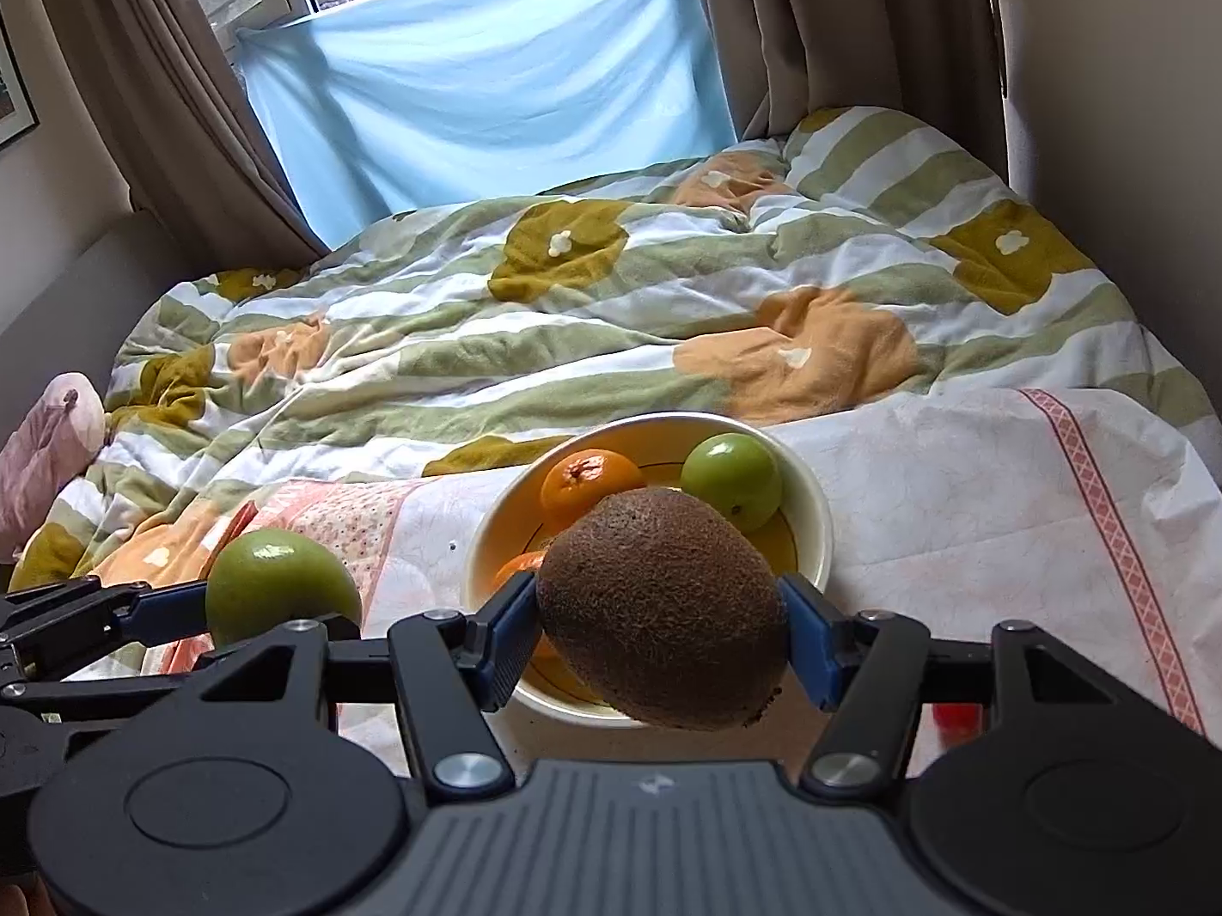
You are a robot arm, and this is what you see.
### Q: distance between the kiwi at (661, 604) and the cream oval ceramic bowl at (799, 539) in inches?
Taking depth into account, the kiwi at (661, 604) and the cream oval ceramic bowl at (799, 539) are 9 inches apart.

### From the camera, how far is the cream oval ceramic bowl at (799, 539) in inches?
From the viewpoint of this photo, the cream oval ceramic bowl at (799, 539) is 13 inches away.

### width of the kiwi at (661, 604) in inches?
The kiwi at (661, 604) has a width of 2 inches.

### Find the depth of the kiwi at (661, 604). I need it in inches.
The photo places the kiwi at (661, 604) at a depth of 5 inches.

